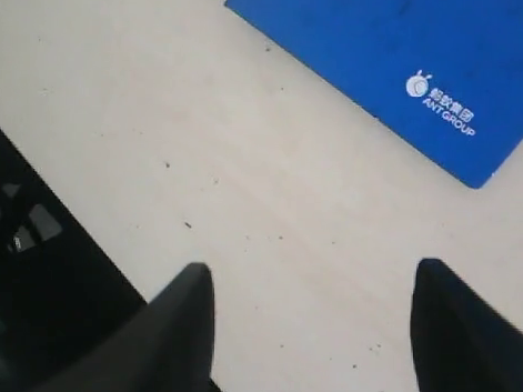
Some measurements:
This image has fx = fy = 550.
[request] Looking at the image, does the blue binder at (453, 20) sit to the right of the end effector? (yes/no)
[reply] yes
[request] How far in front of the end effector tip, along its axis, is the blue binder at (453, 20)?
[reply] 0.144 m more.
